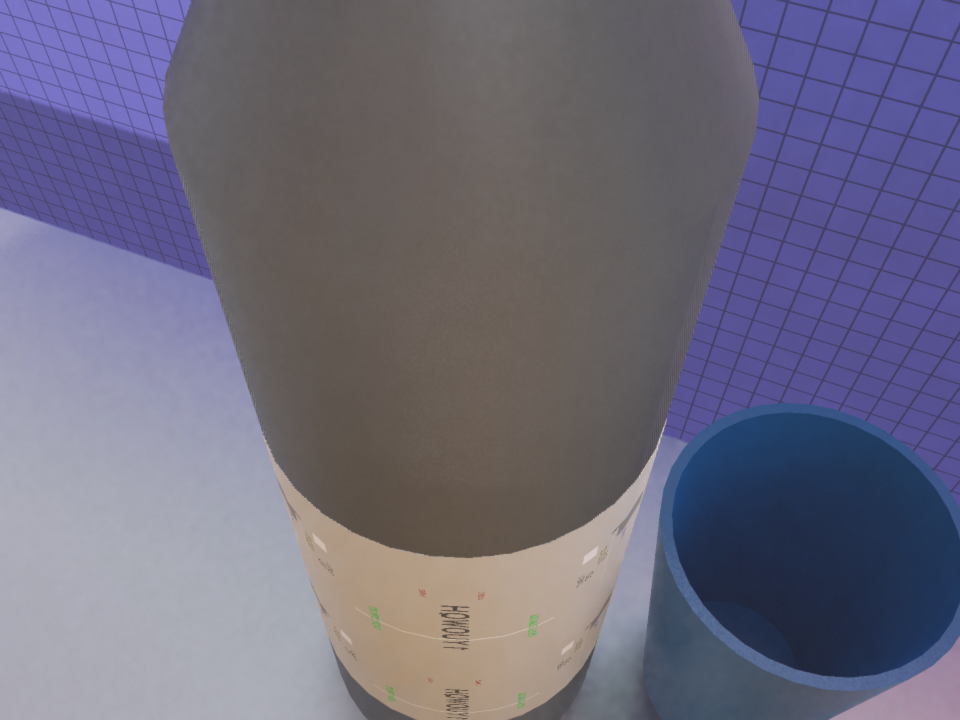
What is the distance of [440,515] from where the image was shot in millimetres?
172

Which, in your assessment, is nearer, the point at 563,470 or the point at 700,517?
the point at 563,470

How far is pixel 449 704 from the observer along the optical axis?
10.37 inches

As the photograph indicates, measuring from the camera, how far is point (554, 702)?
294 millimetres

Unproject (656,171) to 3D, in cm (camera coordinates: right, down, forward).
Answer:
(2.2, -2.4, 12.4)

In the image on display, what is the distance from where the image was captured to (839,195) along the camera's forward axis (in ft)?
1.414

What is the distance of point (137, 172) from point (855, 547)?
500 millimetres

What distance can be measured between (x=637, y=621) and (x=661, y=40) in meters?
0.261

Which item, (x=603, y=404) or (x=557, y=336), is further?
(x=603, y=404)

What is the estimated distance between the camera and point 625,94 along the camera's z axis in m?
0.117

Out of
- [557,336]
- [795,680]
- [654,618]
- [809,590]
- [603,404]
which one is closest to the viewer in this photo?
[557,336]

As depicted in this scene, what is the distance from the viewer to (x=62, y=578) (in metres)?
0.350

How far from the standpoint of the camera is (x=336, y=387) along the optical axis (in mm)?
147

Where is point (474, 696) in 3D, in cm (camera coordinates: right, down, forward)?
(-0.1, 8.7, 25.7)

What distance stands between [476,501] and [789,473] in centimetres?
14.8

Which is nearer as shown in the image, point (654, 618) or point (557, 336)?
point (557, 336)

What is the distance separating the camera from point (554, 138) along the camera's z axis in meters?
0.116

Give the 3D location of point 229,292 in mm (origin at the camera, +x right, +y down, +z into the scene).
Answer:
(-38, -10, 149)

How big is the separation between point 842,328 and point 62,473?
1.189ft

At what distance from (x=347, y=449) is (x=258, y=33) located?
0.227ft

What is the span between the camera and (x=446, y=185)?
0.117m

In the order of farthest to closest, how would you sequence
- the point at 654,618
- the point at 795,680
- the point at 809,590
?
the point at 809,590 > the point at 654,618 > the point at 795,680

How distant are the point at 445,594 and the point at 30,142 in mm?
563
